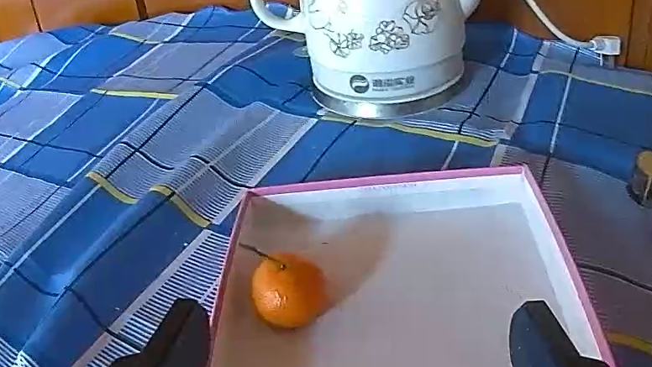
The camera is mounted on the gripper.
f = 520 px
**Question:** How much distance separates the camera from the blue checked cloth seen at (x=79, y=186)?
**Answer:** 0.384 m

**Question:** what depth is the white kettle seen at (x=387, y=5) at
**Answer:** 0.405 m

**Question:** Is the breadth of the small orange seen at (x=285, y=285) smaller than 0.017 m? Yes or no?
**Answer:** No

